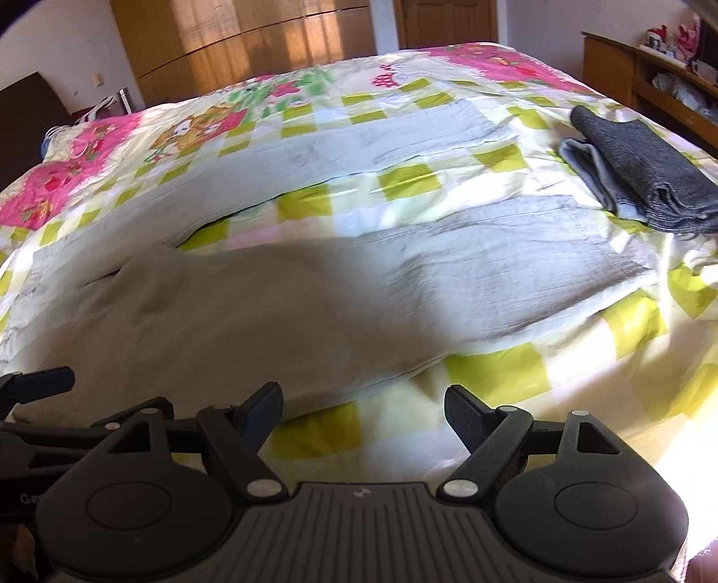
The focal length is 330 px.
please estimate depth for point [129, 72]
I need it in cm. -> 146.7
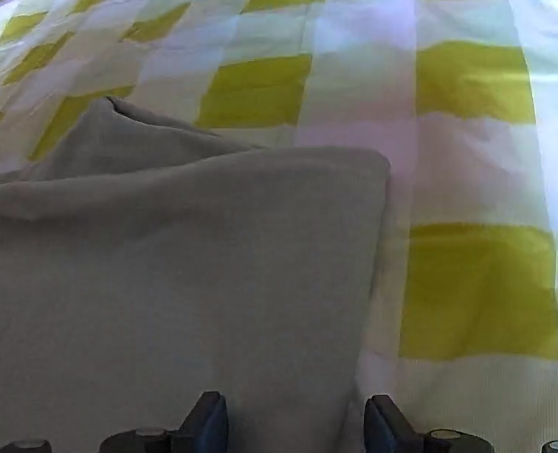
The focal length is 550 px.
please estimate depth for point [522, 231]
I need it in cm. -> 18.3
